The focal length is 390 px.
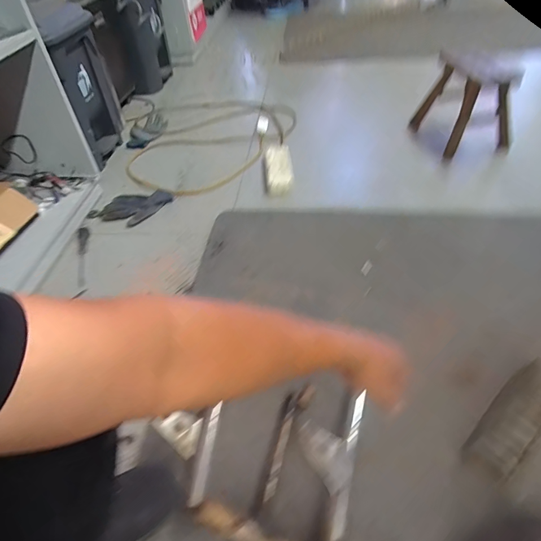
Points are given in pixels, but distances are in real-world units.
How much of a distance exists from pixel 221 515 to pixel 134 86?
1.948 m

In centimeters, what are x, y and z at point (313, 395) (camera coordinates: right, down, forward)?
(7.9, 22.9, 71.1)

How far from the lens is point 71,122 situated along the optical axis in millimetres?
1147

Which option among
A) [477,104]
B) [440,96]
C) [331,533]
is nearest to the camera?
[331,533]

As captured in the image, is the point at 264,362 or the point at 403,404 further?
the point at 403,404

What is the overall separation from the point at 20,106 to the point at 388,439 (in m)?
1.187

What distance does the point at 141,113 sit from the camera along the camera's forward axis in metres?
1.729

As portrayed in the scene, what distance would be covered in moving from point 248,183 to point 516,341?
857 mm

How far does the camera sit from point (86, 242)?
3.565 ft

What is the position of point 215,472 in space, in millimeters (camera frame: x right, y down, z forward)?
(-95, 348, 666)

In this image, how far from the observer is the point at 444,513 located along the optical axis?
1.898 ft

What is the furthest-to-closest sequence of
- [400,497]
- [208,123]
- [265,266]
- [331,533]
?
[208,123] > [265,266] > [400,497] > [331,533]

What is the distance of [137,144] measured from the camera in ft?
4.964

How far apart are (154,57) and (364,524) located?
2.076 metres

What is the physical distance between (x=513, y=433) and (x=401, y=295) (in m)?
0.340

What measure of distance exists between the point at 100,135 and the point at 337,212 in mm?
927

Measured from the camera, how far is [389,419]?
682 mm

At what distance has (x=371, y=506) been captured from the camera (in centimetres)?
59.5

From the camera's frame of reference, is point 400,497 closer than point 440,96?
Yes

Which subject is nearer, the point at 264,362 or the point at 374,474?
the point at 264,362

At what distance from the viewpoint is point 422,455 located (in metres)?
0.638

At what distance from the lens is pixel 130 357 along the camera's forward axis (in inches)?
9.47

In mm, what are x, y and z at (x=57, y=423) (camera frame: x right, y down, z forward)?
(-121, 87, 220)
